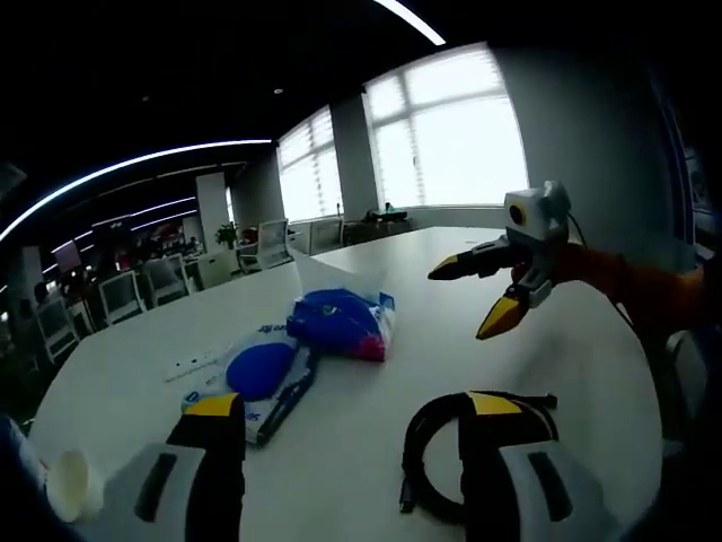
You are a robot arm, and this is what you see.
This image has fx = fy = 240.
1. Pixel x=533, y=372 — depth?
~200 millimeters
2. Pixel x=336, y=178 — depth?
~3181 millimeters
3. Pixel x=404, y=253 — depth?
~924 millimeters
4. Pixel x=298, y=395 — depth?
~235 millimeters
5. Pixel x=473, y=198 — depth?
~1941 millimeters
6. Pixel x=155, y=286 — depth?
~1871 millimeters
